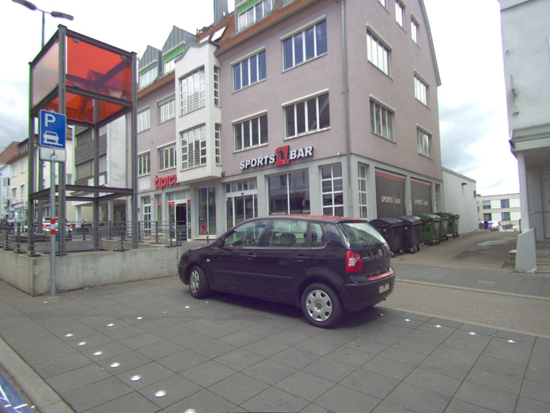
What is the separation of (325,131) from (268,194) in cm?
403

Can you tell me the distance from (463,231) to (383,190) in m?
13.8

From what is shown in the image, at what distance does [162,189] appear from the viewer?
70.3ft

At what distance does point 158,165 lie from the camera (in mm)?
22007

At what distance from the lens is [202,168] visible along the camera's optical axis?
17623 millimetres

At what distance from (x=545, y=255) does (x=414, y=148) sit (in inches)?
380

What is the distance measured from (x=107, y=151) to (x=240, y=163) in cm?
1566

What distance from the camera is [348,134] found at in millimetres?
12970

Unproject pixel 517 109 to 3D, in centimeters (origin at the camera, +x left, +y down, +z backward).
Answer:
(-675, -262, -974)

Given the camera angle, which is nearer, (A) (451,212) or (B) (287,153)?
(B) (287,153)

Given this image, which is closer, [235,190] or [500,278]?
[500,278]

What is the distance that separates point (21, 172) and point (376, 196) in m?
45.8

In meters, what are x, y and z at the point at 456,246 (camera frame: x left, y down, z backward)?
(-8.11, 1.76, -15.59)

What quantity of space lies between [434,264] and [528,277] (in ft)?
8.38

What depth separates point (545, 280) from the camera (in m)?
8.37

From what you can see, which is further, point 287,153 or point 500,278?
point 287,153

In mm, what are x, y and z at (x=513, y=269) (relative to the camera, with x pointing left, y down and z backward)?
(-6638, 1723, -9787)

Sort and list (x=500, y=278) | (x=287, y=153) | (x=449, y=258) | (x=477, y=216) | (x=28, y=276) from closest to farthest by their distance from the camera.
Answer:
(x=28, y=276) → (x=500, y=278) → (x=449, y=258) → (x=287, y=153) → (x=477, y=216)

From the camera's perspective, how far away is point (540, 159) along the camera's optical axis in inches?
454

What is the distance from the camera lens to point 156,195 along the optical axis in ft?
72.4

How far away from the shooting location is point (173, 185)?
67.8 feet

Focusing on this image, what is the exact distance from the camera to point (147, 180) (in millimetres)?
22663

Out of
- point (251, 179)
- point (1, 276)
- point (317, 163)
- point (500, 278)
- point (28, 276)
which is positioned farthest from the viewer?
point (251, 179)
